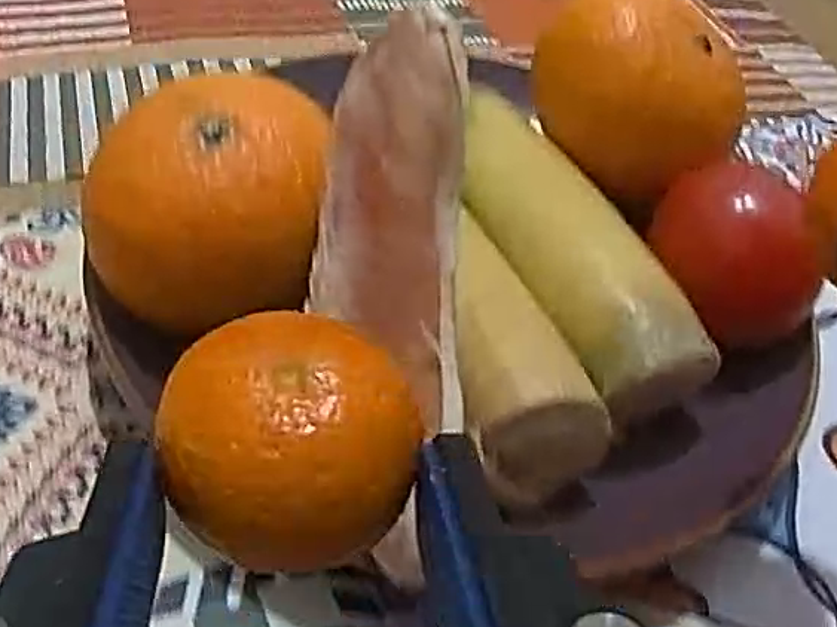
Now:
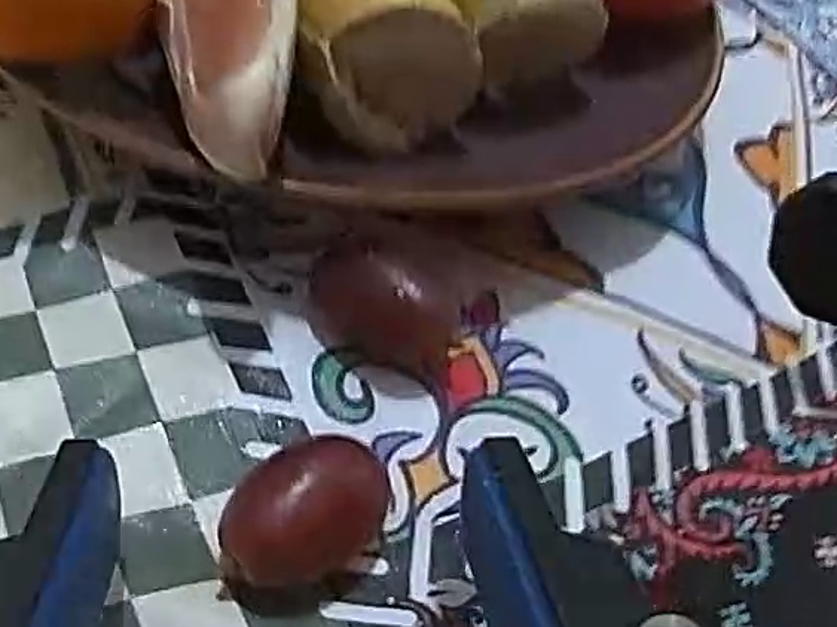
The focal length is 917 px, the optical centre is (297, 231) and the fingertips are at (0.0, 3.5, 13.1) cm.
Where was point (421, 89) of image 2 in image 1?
[559, 462]
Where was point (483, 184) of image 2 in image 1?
[615, 552]
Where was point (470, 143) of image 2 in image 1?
[597, 490]
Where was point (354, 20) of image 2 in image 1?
[505, 417]
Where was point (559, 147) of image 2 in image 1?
[677, 488]
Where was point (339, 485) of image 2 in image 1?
out of view
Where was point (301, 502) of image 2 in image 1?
out of view
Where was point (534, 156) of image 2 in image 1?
[655, 506]
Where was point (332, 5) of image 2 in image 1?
[484, 400]
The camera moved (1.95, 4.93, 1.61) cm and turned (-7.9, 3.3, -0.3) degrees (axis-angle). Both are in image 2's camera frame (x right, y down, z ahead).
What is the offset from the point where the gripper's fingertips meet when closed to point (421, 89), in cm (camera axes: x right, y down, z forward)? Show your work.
Match in image 1: (559, 462)
Lens distortion: significant, but it mostly cancels in the depth
Corrected for the turn = (559, 462) rotated by (7.9, -3.3, 0.3) degrees = (496, 330)
Parallax in y = 330 - 89 = 241 px
Pixels from centre = 330 - 231 = 99 px
Depth = (focal length * move down - pixels from centre * move ahead) / parallax = (917 * 4.93 - 99 * 1.61) / 241 = (4520.81 - 159.39) / 241 = 4361.42 / 241 = 18.1 cm
Right of the camera = (x - centre x) * depth / focal length = (421 - 297) * 18.1 / 917 = 2.4 cm
Down from the camera = (y - centre y) * depth / focal length = (89 - 231) * 18.1 / 917 = -2.8 cm
From the fingertips = (right, down, depth) - fingertips = (2.4, -2.8, 18.1) - (0.0, 3.5, 13.1) = (2.4, -6.3, 5.0) cm
Between the fingers? no
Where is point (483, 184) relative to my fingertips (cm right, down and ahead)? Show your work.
Match in image 1: (615, 552)
Lens distortion: too large to triangulate
Depth by eye ~ 16.5 cm
Right of the camera = (x - centre x) * depth / focal length = (483 - 297) * 16.5 / 917 = 3.3 cm
Down from the camera = (y - centre y) * depth / focal length = (184 - 231) * 16.5 / 917 = -0.8 cm
From the fingertips = (right, down, depth) - fingertips = (3.3, -0.8, 16.5) - (0.0, 3.5, 13.1) = (3.3, -4.3, 3.4) cm
Between the fingers? no
